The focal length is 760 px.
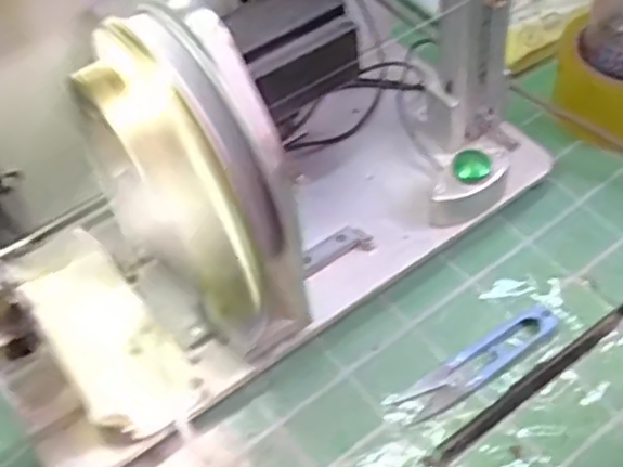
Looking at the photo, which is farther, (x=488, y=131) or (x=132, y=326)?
(x=488, y=131)

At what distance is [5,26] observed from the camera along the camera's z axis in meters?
0.391

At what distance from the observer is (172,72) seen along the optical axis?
0.285 meters

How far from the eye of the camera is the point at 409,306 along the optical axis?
44.7 centimetres

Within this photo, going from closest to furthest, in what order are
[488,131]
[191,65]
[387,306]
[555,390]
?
[191,65] → [555,390] → [387,306] → [488,131]

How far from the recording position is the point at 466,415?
0.402 meters

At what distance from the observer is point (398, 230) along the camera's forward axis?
462mm

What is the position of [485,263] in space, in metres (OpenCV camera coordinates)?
(0.107, 0.019, 0.459)

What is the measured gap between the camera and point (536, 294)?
43.8cm

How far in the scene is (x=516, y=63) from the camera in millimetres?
576

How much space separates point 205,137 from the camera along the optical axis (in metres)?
0.282

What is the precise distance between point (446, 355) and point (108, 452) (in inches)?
7.41

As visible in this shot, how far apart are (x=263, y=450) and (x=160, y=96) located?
0.209 m

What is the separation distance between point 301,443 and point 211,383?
58 millimetres

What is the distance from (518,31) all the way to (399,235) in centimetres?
22.1

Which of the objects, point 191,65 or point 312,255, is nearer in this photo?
point 191,65

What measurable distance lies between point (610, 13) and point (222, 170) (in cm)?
31.8

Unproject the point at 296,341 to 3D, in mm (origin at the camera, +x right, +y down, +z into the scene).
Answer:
(-8, 60, 416)

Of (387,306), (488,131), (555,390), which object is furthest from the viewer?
(488,131)

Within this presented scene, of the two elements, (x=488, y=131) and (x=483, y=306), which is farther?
(x=488, y=131)

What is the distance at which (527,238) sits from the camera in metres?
0.466

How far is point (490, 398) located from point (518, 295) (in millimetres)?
67

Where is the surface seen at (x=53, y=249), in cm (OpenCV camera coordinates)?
(-14.3, 1.0, 43.7)
